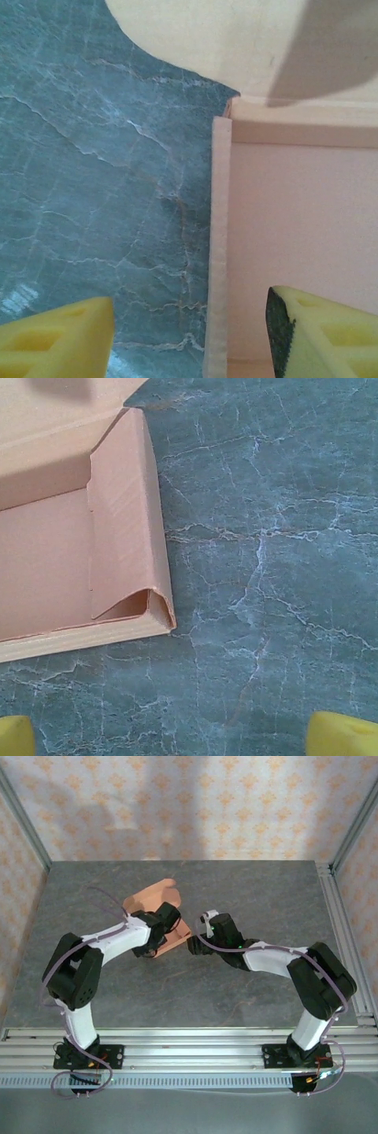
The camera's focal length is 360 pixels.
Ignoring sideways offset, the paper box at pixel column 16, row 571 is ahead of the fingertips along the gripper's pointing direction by 12.3 cm.
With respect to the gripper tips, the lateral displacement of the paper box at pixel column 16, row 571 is 8.7 cm left.
